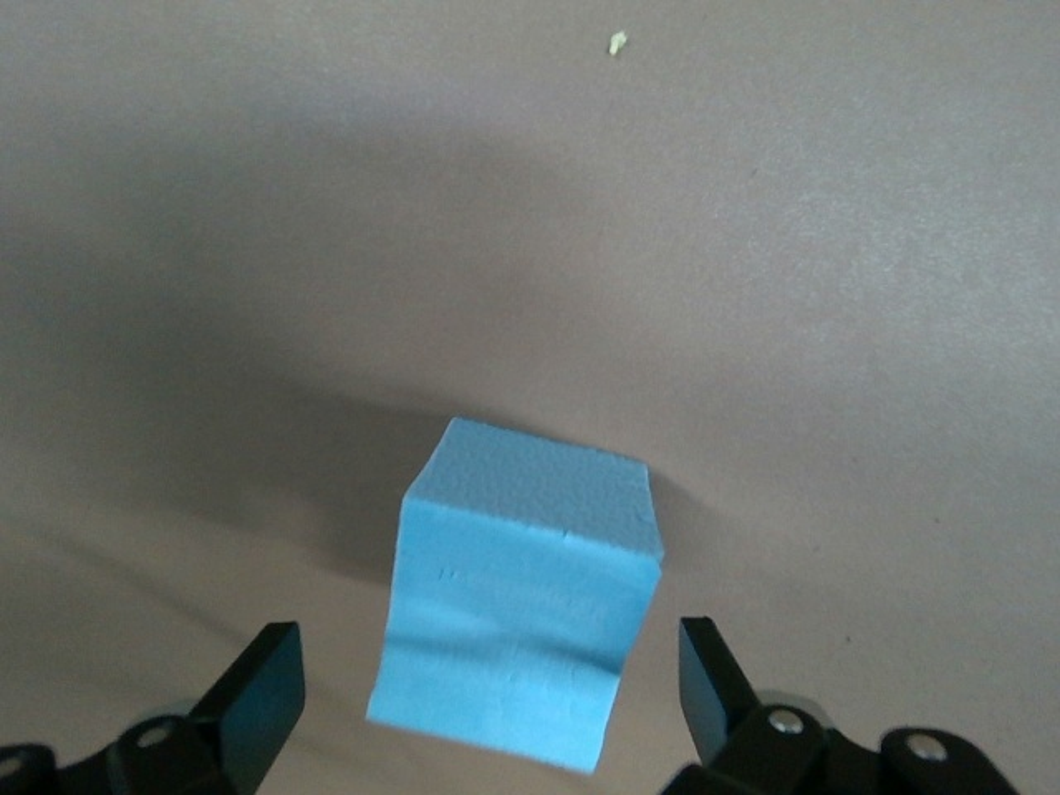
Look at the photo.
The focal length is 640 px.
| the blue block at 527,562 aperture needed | 5.4 cm. |
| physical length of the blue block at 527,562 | 7.8 cm. |
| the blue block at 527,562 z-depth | 13.5 cm. |
